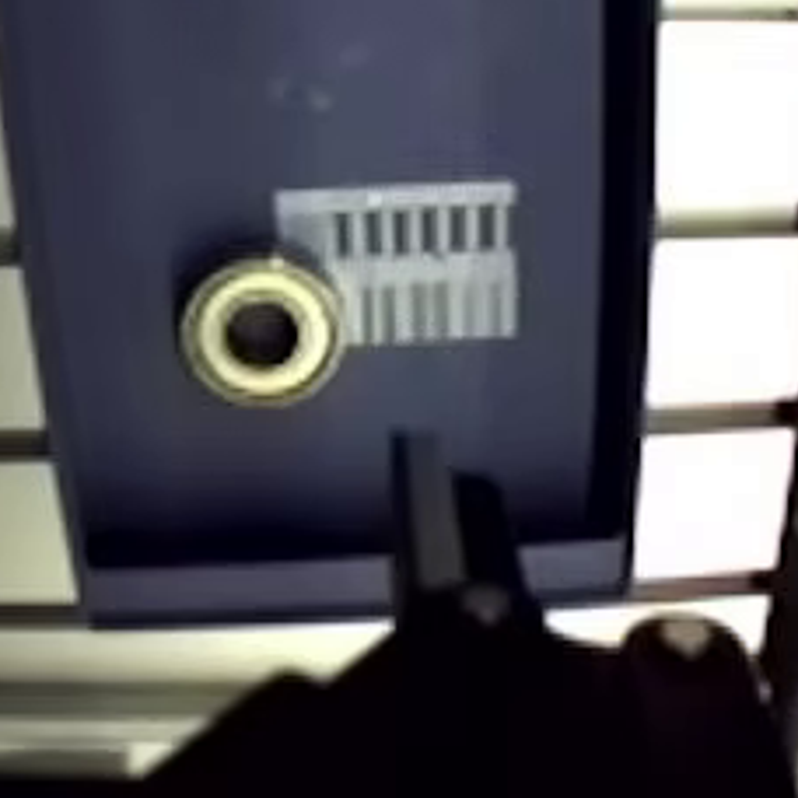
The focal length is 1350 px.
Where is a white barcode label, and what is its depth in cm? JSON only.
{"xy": [407, 239], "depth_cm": 28.4}
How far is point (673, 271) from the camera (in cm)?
29.6
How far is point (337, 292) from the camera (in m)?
0.288
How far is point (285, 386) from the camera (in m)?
0.285
